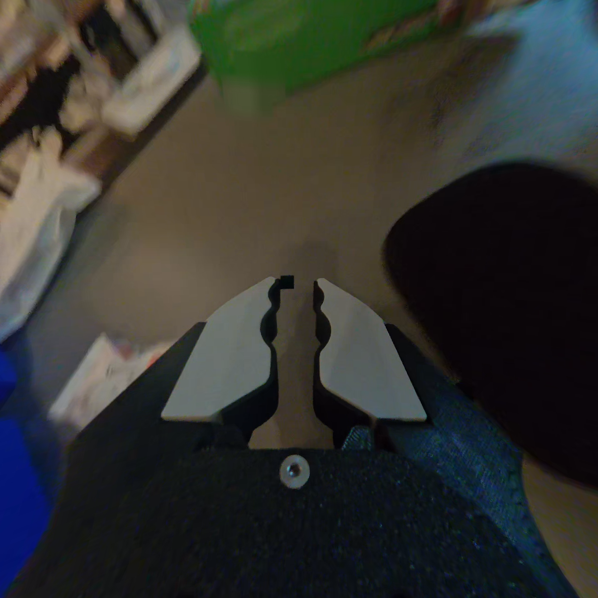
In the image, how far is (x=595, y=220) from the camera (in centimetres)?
14.2

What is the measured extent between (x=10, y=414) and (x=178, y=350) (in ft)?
1.129

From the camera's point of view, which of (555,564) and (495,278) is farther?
(495,278)

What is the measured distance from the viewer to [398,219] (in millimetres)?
201

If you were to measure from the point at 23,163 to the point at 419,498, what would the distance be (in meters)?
3.925

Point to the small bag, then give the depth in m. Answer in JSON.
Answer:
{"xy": [103, 381], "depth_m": 0.218}

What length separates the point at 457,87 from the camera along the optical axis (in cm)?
22.6

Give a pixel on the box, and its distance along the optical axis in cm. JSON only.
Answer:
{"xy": [291, 42], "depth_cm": 25.7}

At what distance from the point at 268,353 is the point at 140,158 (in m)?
0.424

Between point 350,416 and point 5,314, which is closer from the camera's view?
point 350,416

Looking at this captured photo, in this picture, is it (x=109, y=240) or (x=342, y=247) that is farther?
(x=109, y=240)

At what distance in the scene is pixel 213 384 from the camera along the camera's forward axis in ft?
0.231

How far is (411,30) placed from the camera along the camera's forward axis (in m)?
0.252

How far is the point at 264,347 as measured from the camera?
0.273ft

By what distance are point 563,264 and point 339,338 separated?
5.77 inches

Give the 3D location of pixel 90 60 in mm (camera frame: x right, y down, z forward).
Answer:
(-316, -361, 379)

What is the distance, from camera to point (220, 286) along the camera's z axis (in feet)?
0.777

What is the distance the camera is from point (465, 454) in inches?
2.21

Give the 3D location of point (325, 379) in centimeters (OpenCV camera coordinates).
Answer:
(0.8, 2.3, 7.3)
